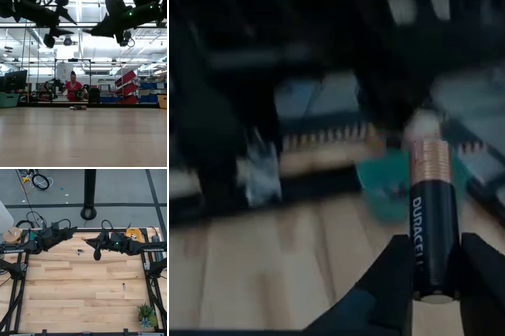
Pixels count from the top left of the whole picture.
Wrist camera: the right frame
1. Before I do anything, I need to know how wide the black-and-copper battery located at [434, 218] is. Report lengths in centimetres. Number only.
1.3
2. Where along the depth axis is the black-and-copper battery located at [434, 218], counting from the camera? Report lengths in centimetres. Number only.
10.3
